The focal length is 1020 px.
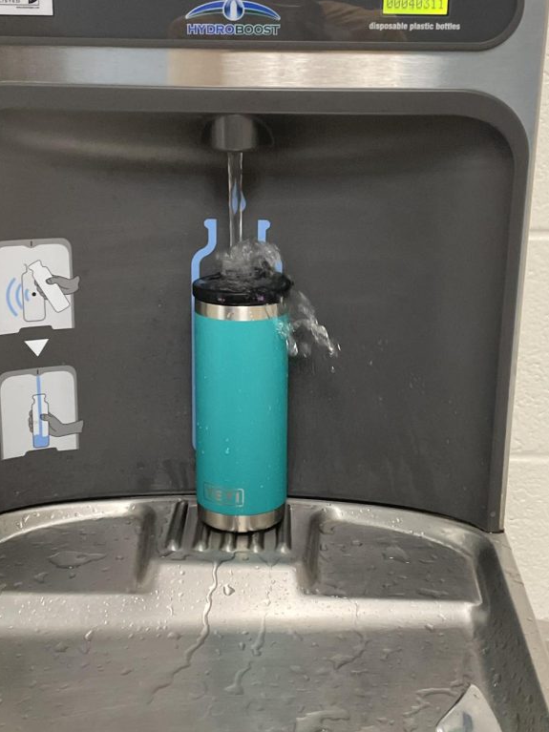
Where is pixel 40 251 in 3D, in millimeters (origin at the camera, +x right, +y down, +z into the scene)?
(-191, -93, 833)

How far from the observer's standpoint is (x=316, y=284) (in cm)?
86

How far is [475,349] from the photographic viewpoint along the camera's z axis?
2.73 ft

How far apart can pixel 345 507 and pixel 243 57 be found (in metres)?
0.40

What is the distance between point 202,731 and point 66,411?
31 cm

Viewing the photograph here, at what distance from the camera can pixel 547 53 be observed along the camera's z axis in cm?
85

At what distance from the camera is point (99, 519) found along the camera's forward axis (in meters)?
0.90

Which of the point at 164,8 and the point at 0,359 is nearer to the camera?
the point at 164,8

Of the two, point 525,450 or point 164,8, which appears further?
point 525,450

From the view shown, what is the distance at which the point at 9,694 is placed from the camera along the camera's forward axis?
730 millimetres

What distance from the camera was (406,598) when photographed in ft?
2.69

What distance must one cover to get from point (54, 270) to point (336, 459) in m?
0.29

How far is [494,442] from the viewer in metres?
0.84

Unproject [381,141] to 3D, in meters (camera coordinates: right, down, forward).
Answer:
(0.08, -0.18, 0.81)

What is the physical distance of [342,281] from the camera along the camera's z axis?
86cm

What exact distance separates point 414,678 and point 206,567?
0.19 meters

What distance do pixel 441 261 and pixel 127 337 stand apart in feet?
0.89

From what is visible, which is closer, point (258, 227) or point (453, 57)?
point (453, 57)

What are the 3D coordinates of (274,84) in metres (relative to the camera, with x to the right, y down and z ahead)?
(0.00, -0.20, 0.72)

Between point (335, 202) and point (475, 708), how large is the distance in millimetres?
410

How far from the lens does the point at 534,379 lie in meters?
0.94
